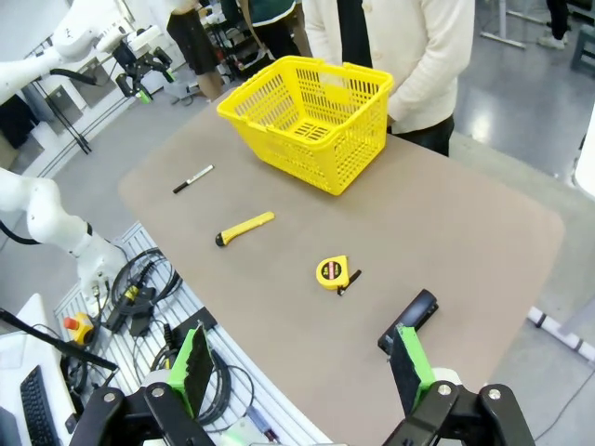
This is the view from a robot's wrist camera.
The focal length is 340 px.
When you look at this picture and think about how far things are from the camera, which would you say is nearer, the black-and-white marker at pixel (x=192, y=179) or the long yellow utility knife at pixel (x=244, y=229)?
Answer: the long yellow utility knife
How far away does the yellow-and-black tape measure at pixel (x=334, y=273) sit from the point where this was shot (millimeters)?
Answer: 607 mm
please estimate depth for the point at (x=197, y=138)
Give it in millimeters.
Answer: 1061 mm
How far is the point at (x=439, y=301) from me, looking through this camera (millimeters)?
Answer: 534 mm
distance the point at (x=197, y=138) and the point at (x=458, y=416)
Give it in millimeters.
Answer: 1105 mm
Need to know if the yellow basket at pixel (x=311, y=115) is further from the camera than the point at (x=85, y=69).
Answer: no
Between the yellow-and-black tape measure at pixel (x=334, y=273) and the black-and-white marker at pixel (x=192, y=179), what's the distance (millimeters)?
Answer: 534 mm
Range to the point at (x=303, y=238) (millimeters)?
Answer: 698 mm
